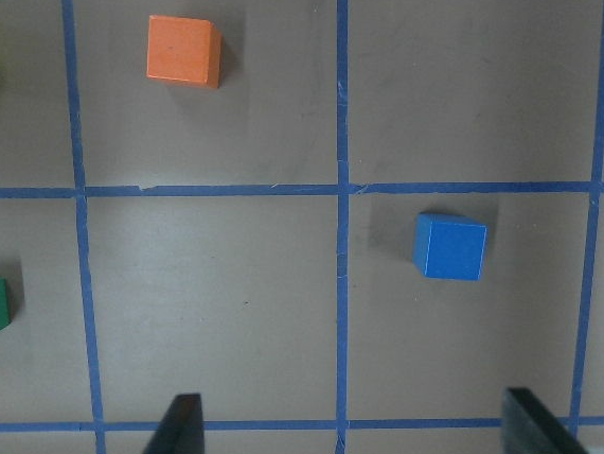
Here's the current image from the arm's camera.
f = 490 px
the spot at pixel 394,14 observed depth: 43.0 centimeters.
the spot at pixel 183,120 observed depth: 45.1 centimeters.
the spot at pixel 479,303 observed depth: 47.6 centimeters.
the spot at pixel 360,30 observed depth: 43.3 centimeters.
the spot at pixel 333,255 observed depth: 47.0 centimeters.
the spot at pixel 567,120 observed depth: 44.3 centimeters.
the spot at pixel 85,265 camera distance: 47.7 centimeters.
